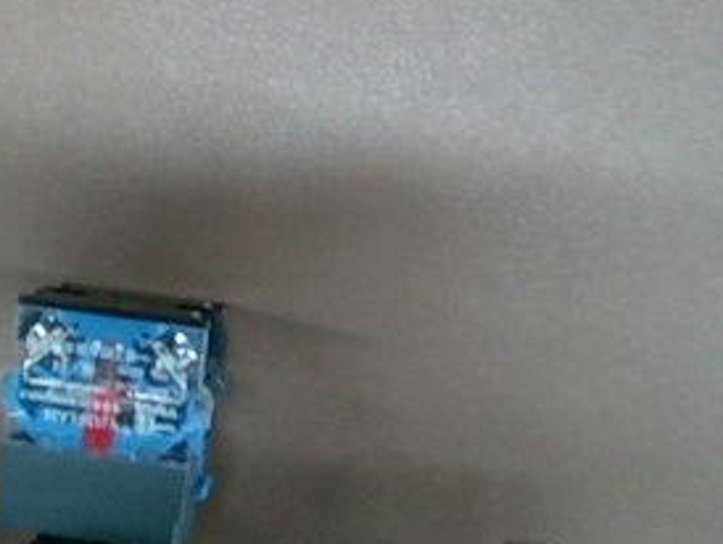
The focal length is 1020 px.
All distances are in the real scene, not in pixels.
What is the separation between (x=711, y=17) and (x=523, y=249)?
5.5 cm

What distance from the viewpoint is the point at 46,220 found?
19.2cm

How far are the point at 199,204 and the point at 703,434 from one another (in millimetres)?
105

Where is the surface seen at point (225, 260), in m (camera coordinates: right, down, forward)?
(-0.026, -0.002, 0.194)

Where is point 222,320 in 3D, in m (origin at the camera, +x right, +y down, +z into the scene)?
(-0.026, 0.009, 0.192)

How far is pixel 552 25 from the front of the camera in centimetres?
19.1

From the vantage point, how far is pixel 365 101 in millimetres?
191

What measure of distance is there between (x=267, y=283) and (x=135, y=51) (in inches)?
1.99

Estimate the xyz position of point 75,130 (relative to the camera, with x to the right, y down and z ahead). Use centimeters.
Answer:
(-5.5, -2.7, 19.0)

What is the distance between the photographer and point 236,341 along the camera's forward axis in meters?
0.20

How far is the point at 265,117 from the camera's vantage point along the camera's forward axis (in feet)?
0.63

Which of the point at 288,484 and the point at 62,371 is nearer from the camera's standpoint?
the point at 62,371

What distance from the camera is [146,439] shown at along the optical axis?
0.17 m

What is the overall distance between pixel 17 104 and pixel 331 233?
2.55 inches

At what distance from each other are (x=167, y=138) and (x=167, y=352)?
4.5 cm

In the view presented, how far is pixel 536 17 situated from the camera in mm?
190

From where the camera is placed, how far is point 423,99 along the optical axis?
0.628ft

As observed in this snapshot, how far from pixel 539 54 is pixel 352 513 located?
0.310 ft

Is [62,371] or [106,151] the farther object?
[106,151]

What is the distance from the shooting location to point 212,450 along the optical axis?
199 mm
